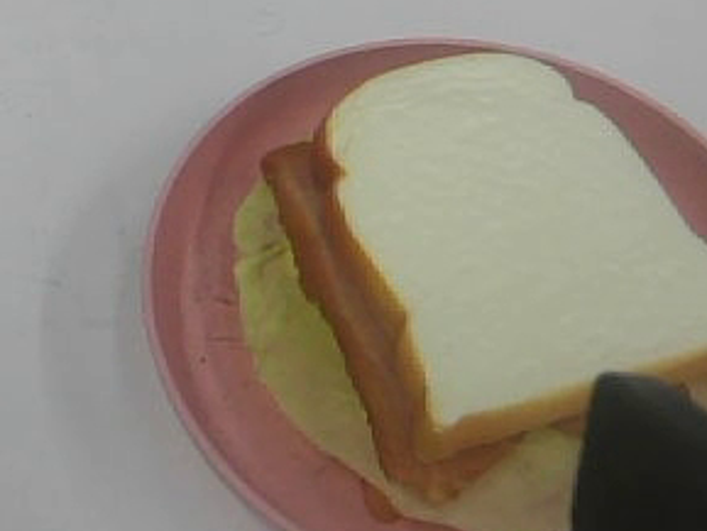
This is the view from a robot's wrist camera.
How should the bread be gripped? Gently, by its opposite sides.
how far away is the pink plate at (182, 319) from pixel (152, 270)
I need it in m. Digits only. 0.019
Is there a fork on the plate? No, there is no fork in view on the plate.
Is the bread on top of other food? Yes, it is.
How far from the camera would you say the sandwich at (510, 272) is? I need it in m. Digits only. 0.370
